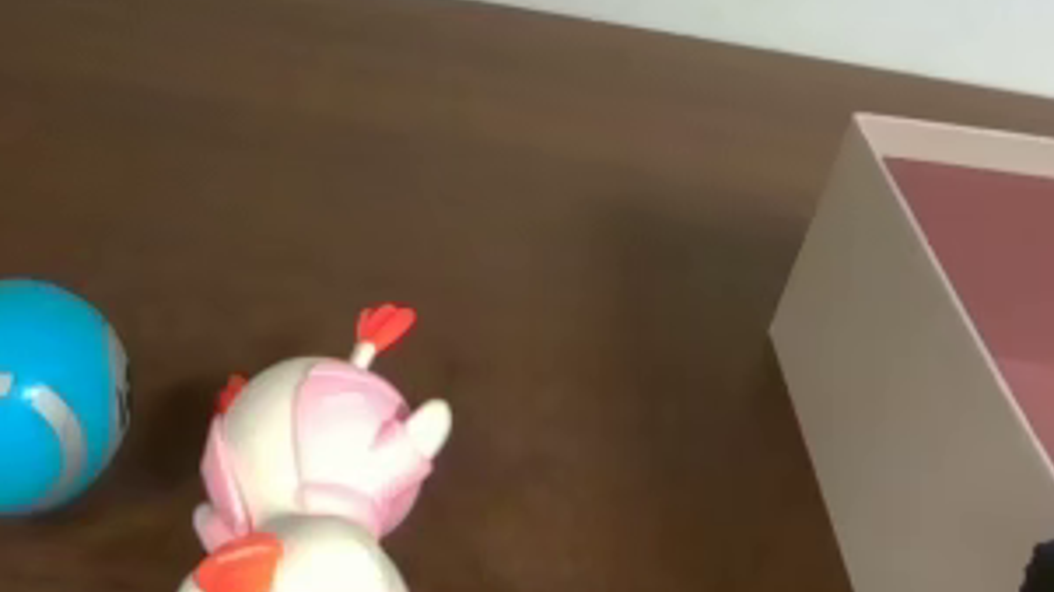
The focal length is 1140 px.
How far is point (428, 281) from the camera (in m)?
0.410
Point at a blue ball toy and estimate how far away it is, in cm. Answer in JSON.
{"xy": [5, 397], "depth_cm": 26.4}
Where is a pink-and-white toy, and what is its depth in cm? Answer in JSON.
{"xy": [306, 565], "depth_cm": 23.8}
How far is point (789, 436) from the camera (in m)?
0.372
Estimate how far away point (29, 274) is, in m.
0.380
